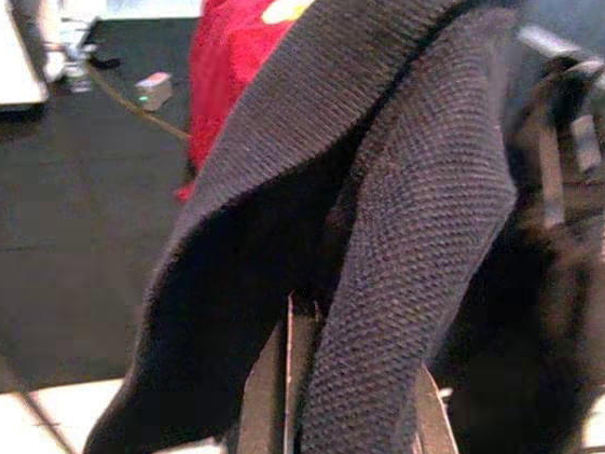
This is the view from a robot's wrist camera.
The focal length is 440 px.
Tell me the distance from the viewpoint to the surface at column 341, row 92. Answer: Roughly 6.8 centimeters
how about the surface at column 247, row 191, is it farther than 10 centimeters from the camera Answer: No
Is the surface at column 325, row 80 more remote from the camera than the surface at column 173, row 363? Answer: No
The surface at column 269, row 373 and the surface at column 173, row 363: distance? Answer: Roughly 4.1 centimeters
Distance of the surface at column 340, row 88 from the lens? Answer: Roughly 6.8 centimeters
